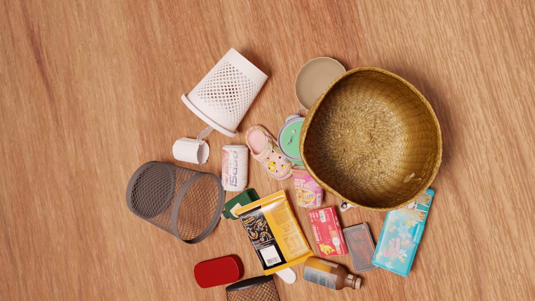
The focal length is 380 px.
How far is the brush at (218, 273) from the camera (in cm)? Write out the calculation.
Opposite edges: (194, 277), (242, 266)
True size across the view ~ 15.9 cm
Apparent size = sqrt((242 - 194)**2 + (277 - 266)**2) = 49 px
Depth = focal length * true size / apparent size = 380 * 15.9 / 49 = 123.3 cm
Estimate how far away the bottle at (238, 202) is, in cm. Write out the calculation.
Opposite edges: (221, 217), (257, 193)
True size across the view ~ 13.0 cm
Apparent size = sqrt((257 - 221)**2 + (217 - 193)**2) = 43 px
Depth = focal length * true size / apparent size = 380 * 13.0 / 43 = 114.9 cm
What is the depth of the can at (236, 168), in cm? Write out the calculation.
Opposite edges: (235, 144), (234, 191)
True size across the view ~ 14.3 cm
Apparent size = sqrt((235 - 234)**2 + (191 - 144)**2) = 47 px
Depth = focal length * true size / apparent size = 380 * 14.3 / 47 = 115.6 cm
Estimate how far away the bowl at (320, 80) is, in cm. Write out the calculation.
Opposite edges: (337, 60), (298, 101)
True size across the view ~ 15.5 cm
Apparent size = sqrt((337 - 298)**2 + (101 - 60)**2) = 57 px
Depth = focal length * true size / apparent size = 380 * 15.5 / 57 = 103.3 cm
